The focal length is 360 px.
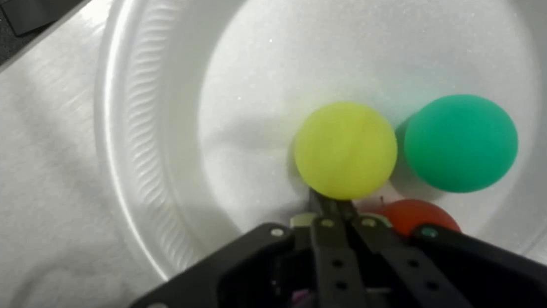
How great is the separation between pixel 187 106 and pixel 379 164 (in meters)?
0.082

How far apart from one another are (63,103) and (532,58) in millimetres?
208

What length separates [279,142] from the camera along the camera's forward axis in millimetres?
167

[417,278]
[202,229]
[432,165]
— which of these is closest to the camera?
[417,278]

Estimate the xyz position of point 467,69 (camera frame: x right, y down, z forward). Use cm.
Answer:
(8.7, -3.8, 16.8)

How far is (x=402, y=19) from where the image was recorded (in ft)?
0.527

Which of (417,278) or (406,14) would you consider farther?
(406,14)

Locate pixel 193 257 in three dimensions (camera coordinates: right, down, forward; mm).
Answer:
(-37, 48, 165)

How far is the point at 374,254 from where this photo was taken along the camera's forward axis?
109mm

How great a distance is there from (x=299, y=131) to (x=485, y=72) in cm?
8.8

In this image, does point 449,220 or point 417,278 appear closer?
point 417,278

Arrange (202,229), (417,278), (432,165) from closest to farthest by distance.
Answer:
(417,278)
(432,165)
(202,229)

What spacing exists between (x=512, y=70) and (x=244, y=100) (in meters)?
0.122

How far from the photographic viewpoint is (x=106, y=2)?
0.148 m

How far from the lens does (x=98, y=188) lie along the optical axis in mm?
165

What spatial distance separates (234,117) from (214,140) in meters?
0.014

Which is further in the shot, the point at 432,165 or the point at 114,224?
the point at 114,224

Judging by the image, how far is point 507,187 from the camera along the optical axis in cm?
18.3

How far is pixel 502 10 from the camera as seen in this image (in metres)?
0.163

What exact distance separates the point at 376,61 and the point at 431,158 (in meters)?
0.049

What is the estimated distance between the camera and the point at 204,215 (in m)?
0.168

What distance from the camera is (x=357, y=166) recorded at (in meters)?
0.141

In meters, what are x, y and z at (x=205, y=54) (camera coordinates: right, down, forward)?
(-0.028, -0.041, 0.150)
